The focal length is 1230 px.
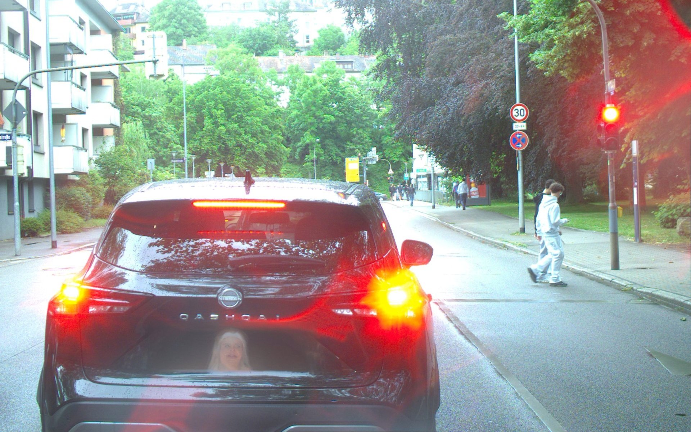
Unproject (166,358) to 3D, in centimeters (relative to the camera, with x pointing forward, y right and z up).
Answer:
(515, -74, -61)

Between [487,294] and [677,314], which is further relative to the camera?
[487,294]

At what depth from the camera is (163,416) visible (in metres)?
4.99

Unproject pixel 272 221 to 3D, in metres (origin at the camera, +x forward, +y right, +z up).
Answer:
(5.24, -0.30, -0.04)

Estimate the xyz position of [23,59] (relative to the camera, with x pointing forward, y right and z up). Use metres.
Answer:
(40.50, -10.51, 4.97)

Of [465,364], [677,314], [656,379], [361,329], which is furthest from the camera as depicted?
[677,314]

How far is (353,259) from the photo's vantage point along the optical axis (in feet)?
16.9

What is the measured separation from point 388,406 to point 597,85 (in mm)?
38748

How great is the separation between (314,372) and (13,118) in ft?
119

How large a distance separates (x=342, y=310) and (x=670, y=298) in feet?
45.5

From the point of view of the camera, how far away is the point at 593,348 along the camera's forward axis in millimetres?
12636

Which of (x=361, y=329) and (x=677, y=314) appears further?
(x=677, y=314)

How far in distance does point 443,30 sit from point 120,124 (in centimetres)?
2061

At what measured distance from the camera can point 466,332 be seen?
13.8 metres

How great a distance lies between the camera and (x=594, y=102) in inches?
2061

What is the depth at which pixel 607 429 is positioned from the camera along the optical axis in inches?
321

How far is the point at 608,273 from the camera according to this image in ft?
75.0

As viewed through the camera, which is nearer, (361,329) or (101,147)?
(361,329)

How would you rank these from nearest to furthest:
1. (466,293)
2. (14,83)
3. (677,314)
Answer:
(677,314) → (466,293) → (14,83)

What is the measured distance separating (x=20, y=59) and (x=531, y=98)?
19.1 m

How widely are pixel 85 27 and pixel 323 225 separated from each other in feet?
166

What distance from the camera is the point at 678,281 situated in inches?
796

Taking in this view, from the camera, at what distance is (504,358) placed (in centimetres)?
1168
